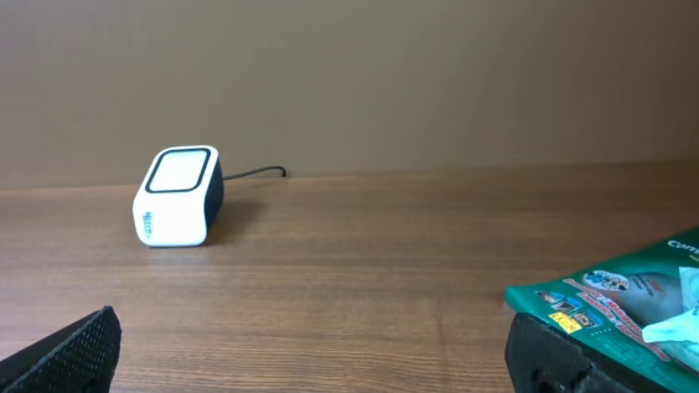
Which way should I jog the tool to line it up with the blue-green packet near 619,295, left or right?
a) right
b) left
a
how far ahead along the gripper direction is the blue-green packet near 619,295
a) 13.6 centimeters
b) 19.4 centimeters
b
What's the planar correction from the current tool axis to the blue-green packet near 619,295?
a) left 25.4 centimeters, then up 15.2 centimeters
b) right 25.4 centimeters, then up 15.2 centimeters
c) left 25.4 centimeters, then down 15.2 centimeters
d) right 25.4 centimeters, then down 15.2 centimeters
d
